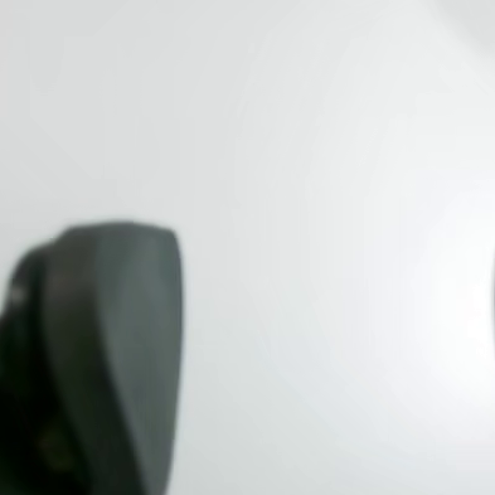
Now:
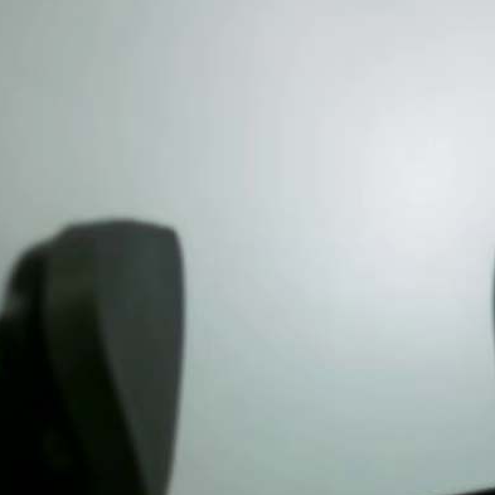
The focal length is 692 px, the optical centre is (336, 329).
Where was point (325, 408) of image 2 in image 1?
out of view
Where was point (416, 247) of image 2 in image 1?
out of view
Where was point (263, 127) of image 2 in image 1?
[474, 343]
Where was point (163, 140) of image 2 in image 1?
[386, 338]
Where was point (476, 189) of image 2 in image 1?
out of view
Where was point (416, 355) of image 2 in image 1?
out of view
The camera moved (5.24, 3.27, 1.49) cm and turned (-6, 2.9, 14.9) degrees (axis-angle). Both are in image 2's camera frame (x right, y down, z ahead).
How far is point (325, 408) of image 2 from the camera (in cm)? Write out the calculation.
Same point in image 1: out of view, so can't triangulate
Estimated depth ≈ 20.3 cm
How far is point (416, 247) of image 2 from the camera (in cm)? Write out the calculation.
Same point in image 1: out of view, so can't triangulate
Estimated depth ≈ 22.1 cm
